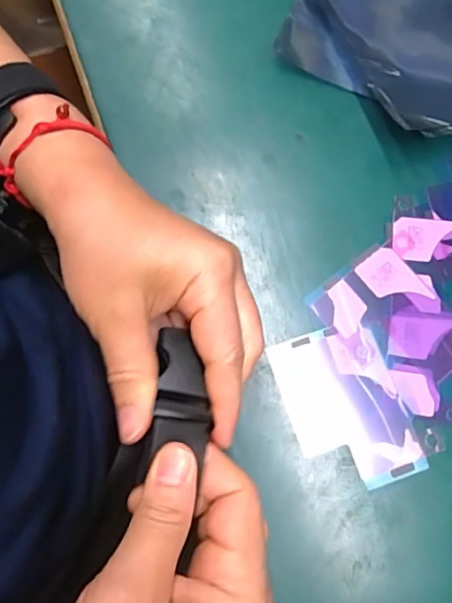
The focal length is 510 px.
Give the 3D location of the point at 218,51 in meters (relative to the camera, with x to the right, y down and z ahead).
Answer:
(-0.008, -0.376, 0.734)

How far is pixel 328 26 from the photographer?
304mm

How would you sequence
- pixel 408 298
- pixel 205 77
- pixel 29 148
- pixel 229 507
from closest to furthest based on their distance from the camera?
pixel 229 507, pixel 29 148, pixel 408 298, pixel 205 77

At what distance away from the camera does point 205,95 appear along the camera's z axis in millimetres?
792

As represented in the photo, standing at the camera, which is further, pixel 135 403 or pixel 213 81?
pixel 213 81

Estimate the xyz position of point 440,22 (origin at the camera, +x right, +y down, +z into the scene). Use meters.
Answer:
(0.134, -0.174, 0.299)

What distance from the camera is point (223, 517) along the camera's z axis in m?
0.202

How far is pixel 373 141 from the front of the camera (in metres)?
0.298

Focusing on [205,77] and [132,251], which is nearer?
[132,251]

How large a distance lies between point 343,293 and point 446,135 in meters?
0.115

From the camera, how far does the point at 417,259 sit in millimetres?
285

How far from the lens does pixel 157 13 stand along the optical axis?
75.2 cm

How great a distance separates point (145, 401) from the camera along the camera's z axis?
21.8 cm

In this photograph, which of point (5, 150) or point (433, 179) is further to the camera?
point (433, 179)

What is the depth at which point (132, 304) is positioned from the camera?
0.215 meters

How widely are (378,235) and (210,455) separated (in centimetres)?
15.6

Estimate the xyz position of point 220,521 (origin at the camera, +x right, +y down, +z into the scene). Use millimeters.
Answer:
(-1, 84, 201)

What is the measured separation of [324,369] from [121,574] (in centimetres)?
14.5

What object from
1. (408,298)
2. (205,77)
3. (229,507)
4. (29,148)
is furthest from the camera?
(205,77)

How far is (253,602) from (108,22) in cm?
86.8

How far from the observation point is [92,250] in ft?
0.697

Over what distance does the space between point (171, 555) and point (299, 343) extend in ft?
0.430

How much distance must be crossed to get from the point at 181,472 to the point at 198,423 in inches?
1.00
